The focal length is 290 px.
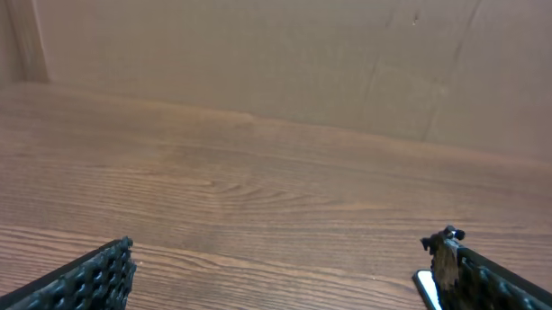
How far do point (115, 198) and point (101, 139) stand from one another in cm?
15.6

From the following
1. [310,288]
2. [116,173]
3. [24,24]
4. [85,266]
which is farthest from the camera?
[24,24]

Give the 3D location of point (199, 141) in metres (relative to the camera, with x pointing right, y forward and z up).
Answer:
(-0.129, 0.493, 0.023)

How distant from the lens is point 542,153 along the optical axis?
0.638 m

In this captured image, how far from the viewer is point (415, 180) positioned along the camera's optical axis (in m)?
0.481

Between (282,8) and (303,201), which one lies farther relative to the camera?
(282,8)

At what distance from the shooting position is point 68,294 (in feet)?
0.216

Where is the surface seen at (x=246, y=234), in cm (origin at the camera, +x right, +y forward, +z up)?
(-3.3, 32.8, -9.0)

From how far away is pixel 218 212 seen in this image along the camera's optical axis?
353mm

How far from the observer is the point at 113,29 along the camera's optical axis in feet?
1.838

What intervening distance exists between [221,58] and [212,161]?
239 mm

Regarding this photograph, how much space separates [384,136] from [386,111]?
51 millimetres

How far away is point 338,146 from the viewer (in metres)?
0.547

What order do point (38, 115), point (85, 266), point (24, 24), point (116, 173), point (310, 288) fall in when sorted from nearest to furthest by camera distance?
point (85, 266) → point (310, 288) → point (116, 173) → point (38, 115) → point (24, 24)

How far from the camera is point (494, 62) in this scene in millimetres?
556

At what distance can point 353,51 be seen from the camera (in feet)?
1.837

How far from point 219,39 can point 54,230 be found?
41.7cm

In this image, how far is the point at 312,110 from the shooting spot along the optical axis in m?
0.617

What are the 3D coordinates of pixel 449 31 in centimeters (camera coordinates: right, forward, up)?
(32.0, 53.6, 22.7)

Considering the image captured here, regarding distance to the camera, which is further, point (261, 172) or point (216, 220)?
point (261, 172)

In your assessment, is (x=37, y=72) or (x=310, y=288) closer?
(x=310, y=288)

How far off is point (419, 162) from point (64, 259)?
539mm

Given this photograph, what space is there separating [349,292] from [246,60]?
0.454 metres
